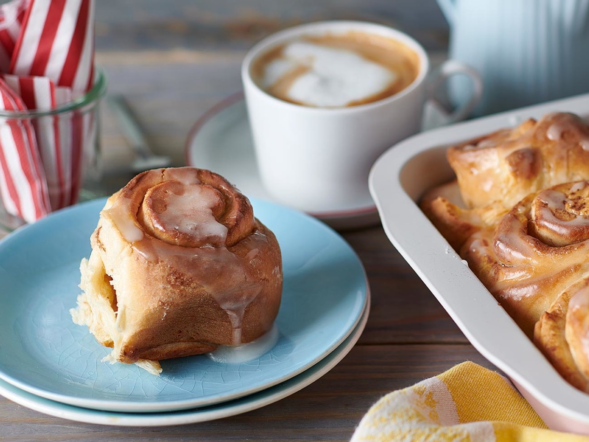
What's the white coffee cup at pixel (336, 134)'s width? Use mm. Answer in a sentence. The true width of the white coffee cup at pixel (336, 134) is 98 millimeters.
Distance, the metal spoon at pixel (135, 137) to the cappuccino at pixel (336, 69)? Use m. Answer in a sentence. The segment joining the metal spoon at pixel (135, 137) and the cappuccino at pixel (336, 69) has a length of 0.131 meters.
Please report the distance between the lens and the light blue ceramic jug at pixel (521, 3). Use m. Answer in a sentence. The light blue ceramic jug at pixel (521, 3) has a depth from the camera of 0.722 meters.
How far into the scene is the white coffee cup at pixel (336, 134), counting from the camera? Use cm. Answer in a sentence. In this image, the depth of the white coffee cup at pixel (336, 134) is roughly 66.8 centimeters.
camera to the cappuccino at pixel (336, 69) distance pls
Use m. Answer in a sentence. In camera coordinates, the cappuccino at pixel (336, 69) has a depth of 0.712 meters.
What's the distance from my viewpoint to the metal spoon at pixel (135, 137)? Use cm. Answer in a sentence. The camera is separated from the metal spoon at pixel (135, 137) by 76.2 centimeters.
